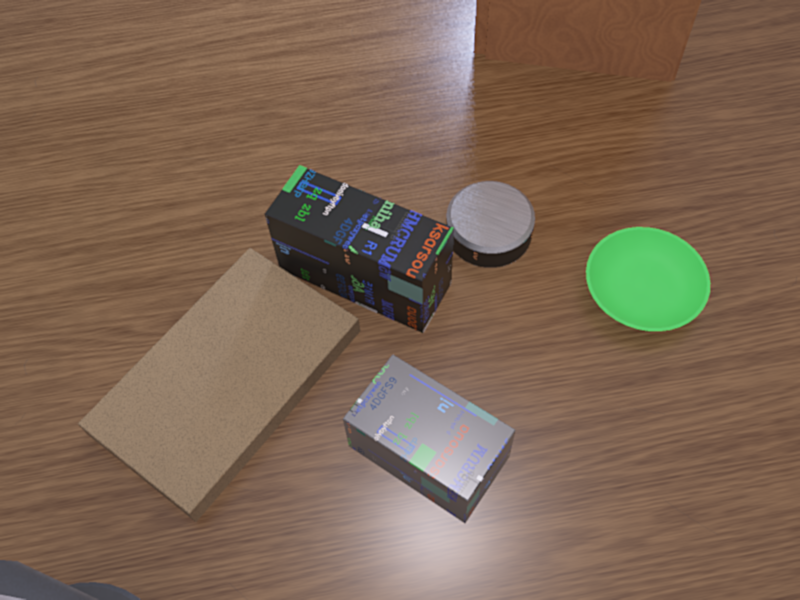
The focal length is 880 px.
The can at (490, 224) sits 84 cm from the camera.
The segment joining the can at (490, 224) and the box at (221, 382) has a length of 29 cm.
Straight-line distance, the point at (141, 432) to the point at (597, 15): 61 cm.
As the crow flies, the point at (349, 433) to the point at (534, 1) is 49 cm.
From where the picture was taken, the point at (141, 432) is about 75 cm away.
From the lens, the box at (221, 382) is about 77 cm away.
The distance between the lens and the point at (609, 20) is 91 cm.
